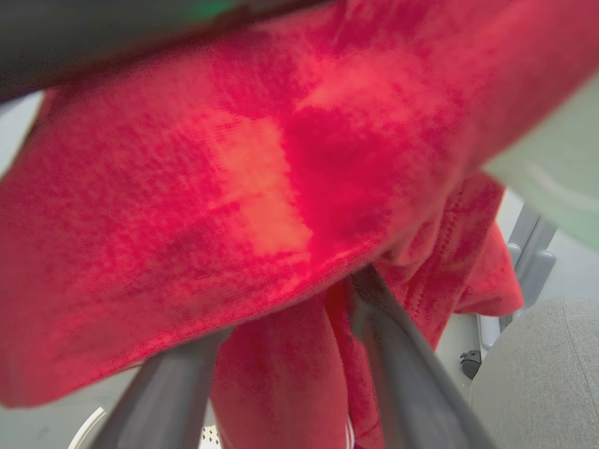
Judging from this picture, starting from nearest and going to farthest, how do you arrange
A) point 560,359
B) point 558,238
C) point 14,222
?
point 14,222 → point 560,359 → point 558,238

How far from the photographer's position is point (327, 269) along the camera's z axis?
7.1cm

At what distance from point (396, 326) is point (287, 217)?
38 millimetres

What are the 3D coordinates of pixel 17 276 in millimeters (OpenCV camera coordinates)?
(-64, 12, 65)

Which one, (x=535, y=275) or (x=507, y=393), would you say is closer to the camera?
(x=507, y=393)

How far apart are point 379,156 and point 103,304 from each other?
0.232 ft

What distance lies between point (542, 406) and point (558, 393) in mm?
20

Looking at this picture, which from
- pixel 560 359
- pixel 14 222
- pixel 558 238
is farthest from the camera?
pixel 558 238

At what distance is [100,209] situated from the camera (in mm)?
64

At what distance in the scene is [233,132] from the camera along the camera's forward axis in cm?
6.8

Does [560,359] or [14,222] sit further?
[560,359]

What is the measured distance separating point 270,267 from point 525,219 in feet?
2.470

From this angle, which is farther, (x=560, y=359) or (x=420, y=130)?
(x=560, y=359)

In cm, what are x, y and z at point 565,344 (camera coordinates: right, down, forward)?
(28.4, 12.9, 34.0)

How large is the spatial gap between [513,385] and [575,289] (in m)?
0.458

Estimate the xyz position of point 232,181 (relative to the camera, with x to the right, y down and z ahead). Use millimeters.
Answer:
(-15, -9, 68)

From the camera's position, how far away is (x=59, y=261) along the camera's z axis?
6.5cm

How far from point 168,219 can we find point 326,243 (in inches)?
1.41

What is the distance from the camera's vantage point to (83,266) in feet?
0.216

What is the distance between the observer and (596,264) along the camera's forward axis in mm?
634

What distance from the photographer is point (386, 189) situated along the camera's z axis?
2.81 inches

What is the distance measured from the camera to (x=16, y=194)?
6.2cm

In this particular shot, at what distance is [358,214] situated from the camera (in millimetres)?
72
